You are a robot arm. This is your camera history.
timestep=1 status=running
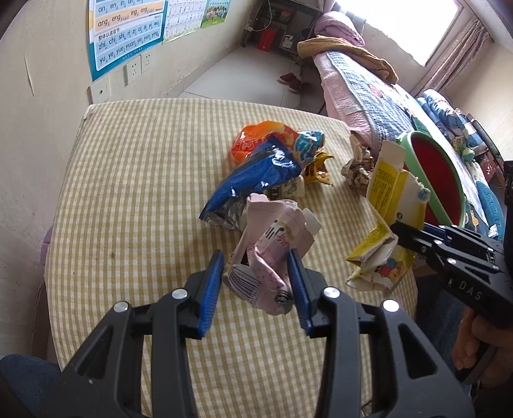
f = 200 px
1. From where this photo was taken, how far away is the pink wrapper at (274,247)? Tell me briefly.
It's 0.106 meters away.
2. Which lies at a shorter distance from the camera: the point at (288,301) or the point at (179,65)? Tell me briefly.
The nearer one is the point at (288,301).
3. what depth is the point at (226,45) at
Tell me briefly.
About 1.320 meters.
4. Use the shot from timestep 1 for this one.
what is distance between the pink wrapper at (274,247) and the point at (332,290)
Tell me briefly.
Around 0.040 meters.
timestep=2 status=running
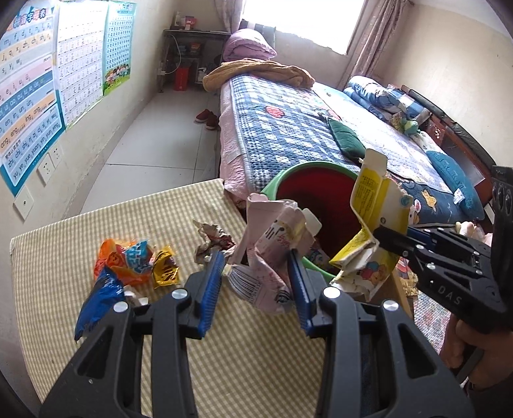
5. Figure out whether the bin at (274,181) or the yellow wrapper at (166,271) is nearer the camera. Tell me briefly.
Should be the yellow wrapper.
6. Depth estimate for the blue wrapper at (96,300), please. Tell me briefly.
Approximately 0.179 meters.
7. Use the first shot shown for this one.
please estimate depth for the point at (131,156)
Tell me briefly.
Estimated at 0.229 meters.
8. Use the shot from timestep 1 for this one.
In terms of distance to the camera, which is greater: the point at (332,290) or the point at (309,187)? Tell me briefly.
The more distant is the point at (309,187).
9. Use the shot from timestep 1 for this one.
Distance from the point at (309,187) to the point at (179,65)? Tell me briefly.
About 1.011 meters apart.
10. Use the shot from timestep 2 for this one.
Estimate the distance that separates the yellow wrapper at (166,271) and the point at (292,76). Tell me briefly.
About 1.391 meters.
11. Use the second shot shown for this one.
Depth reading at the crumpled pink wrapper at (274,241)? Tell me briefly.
Looks like 0.107 meters.
